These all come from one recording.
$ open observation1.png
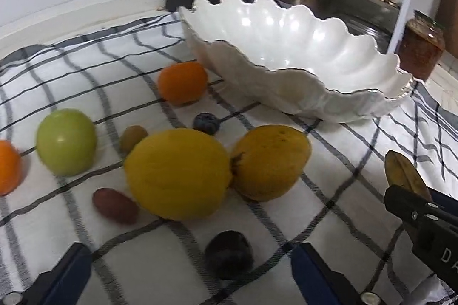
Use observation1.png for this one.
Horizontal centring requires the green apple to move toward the right.
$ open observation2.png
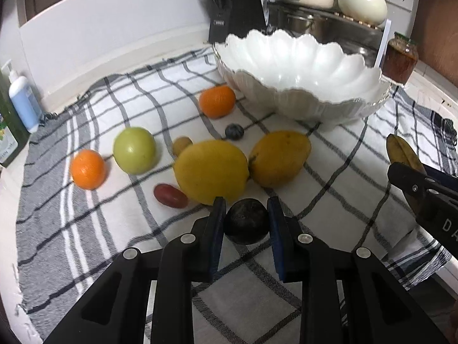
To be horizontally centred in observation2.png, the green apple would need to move right.
